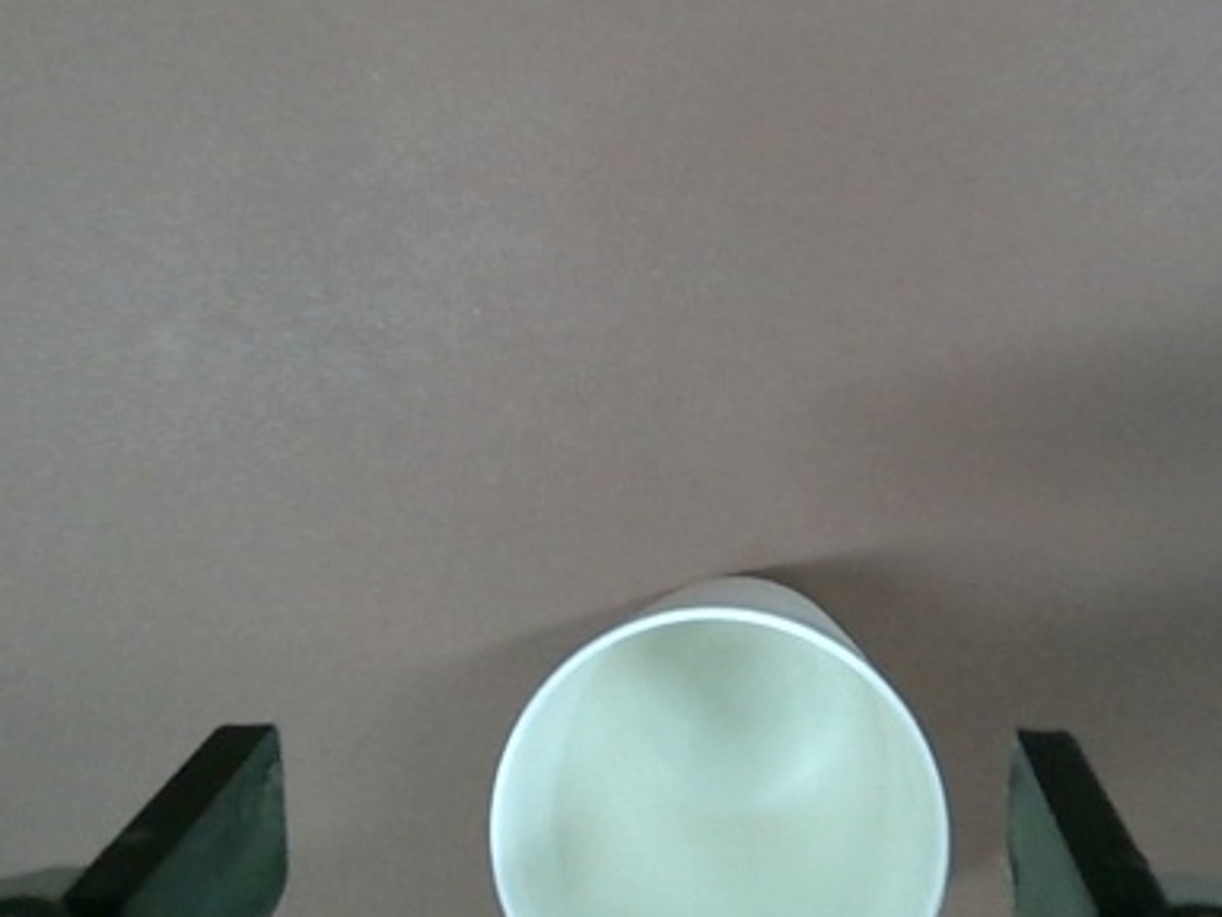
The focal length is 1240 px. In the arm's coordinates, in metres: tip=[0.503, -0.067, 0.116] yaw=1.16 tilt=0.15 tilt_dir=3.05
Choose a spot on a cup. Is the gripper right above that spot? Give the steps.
Cup: at (717, 829)
Spot straight below the gripper: (704, 628)
Error right in the image ≈ 0.002 m
Error up in the image ≈ -0.045 m
Image right, in the arm's axes = (cos(yaw), sin(yaw)) = (cos(1.16), sin(1.16)) = (0.399, 0.917)
Image up, in the arm's axes = (-sin(yaw), cos(yaw)) = (-0.917, 0.399)
Move = error right * image right + error up * image up = 0.002 * (0.399, 0.917) + (-0.045) * (-0.917, 0.399) = (0.042, -0.016) m
Goal = tip + move = (0.503, -0.067) + (0.042, -0.016) = (0.545, -0.083) m
Length of the move = sqrt(0.042^2 + (-0.016)^2) = 0.045 m
Lined up (within 0.02 m)? 0.045 >= 0.02, so no
